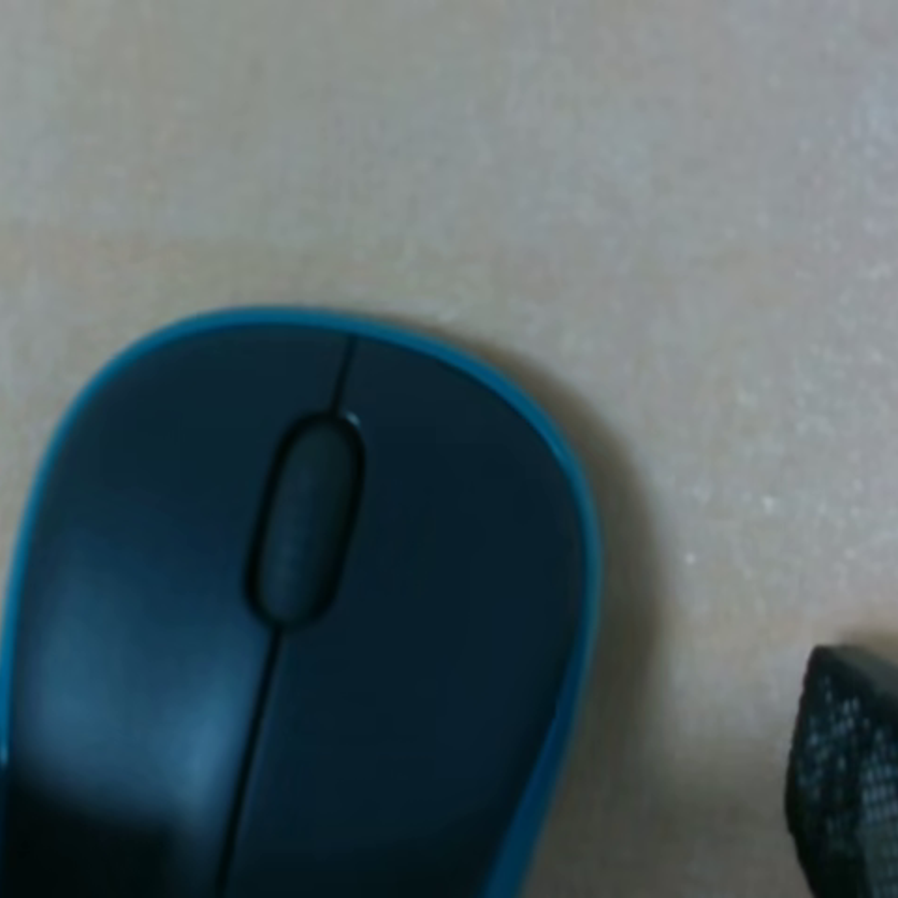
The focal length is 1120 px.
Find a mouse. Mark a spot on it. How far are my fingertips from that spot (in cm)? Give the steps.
Where the fingertips would meet: at (355, 745), depth ≈ 12.0 cm
Mouse: at (302, 603), depth ≈ 11.1 cm
Forward = object depth - fingertip depth = 11.1 - 12.0 = -0.9 cm
Right of the fingertips ≈ -0.6 cm
Down from the fingertips ≈ -1.6 cm
Straight-line distance = sqrt(forward^2 + right^2 + down^2) = sqrt((-0.9)^2 + (-0.6)^2 + (-1.6)^2) = 1.9 cm
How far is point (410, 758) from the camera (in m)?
0.11
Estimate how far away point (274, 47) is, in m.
0.14
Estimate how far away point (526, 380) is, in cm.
13.9
